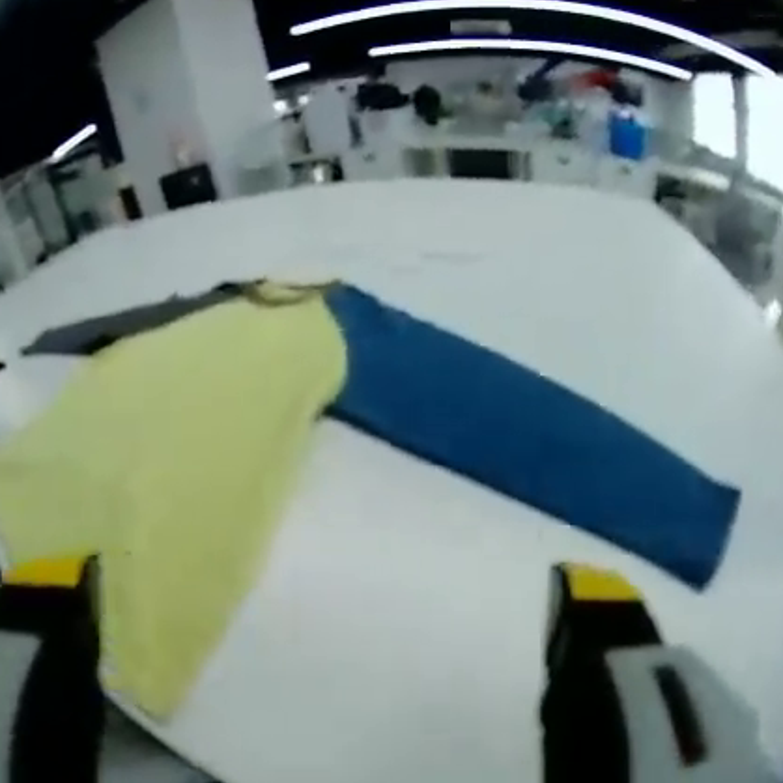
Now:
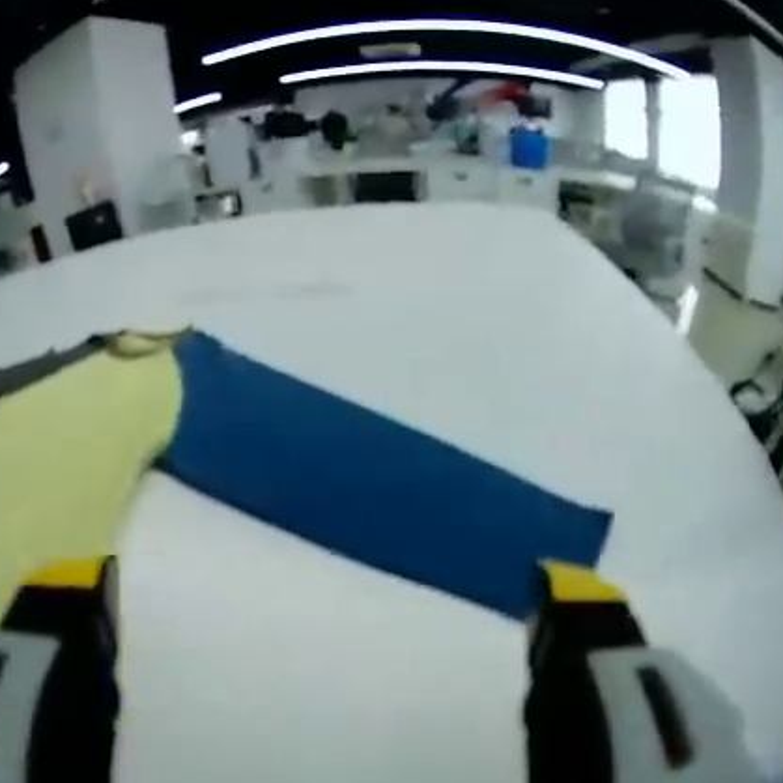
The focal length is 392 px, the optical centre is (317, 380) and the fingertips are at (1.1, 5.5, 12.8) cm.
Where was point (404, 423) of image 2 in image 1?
[573, 390]
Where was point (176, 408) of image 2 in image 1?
[340, 357]
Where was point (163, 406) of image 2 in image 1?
[323, 354]
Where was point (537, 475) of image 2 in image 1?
[680, 450]
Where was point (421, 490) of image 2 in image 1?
[594, 454]
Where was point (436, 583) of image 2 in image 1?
[614, 542]
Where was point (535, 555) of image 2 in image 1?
[678, 526]
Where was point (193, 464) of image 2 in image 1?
[371, 412]
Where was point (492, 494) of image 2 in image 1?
[649, 464]
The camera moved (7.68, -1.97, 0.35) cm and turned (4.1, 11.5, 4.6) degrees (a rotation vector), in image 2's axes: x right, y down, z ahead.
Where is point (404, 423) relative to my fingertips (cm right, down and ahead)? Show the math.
Same point in image 1: (573, 390)
Lens distortion: too large to triangulate
Estimated depth ≈ 29.1 cm
Right of the camera ≈ 6.6 cm
Down from the camera ≈ 3.3 cm
From the fingertips = (right, down, depth) - fingertips = (6.6, 3.3, 29.1) - (1.1, 5.5, 12.8) = (5.5, -2.2, 16.3) cm
Is that point where the fingertips would close? no
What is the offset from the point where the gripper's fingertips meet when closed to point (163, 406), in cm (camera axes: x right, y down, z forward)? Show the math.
Same point in image 1: (323, 354)
Lens distortion: too large to triangulate
Estimated depth ≈ 34.4 cm
Right of the camera ≈ -14.3 cm
Down from the camera ≈ 2.5 cm
From the fingertips = (right, down, depth) - fingertips = (-14.3, 2.5, 34.4) - (1.1, 5.5, 12.8) = (-15.4, -3.0, 21.6) cm
Is that point where the fingertips would close? no
